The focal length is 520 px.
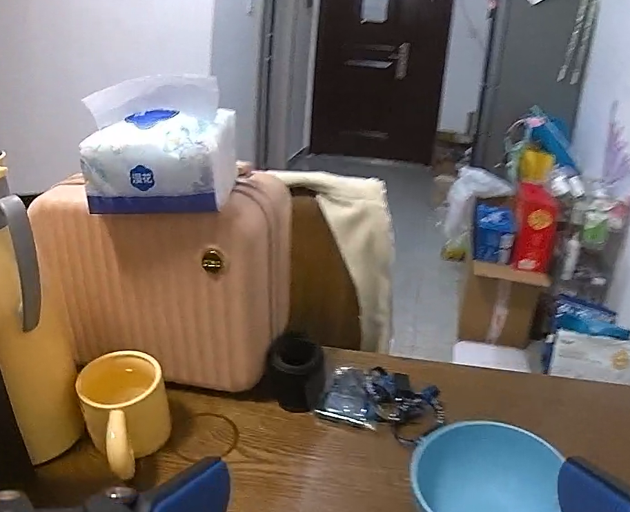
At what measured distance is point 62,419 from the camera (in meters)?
0.500

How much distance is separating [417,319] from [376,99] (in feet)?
10.119

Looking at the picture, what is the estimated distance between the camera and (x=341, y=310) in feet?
2.731

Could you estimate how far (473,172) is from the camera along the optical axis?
2.305m

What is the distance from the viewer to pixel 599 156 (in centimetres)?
230.6

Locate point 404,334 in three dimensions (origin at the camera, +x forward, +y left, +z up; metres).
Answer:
(2.220, -0.392, -0.342)

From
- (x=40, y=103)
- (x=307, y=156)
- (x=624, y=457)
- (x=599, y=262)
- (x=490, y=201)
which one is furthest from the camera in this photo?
(x=307, y=156)

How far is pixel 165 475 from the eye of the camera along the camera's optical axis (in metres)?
0.492

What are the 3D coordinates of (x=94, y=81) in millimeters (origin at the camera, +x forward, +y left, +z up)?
(2759, 1328, 1066)

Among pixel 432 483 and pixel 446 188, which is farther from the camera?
pixel 446 188

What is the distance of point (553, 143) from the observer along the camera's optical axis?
244.7cm

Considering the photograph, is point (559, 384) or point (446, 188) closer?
point (559, 384)

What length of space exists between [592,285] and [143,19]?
2.685m

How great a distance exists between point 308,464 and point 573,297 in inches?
71.56

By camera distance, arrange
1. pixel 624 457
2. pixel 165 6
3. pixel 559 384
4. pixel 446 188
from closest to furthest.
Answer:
pixel 624 457 < pixel 559 384 < pixel 165 6 < pixel 446 188

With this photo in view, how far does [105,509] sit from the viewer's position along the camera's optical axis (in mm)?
83

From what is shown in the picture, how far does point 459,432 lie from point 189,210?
0.342m

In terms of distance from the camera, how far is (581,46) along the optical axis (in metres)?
2.607

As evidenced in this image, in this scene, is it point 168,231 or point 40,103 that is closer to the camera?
point 168,231

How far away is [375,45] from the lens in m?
4.617

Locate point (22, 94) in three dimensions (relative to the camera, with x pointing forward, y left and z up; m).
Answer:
(2.857, 1.925, 1.105)

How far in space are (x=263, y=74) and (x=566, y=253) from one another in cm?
260.1

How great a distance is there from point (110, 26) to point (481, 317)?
254.8cm
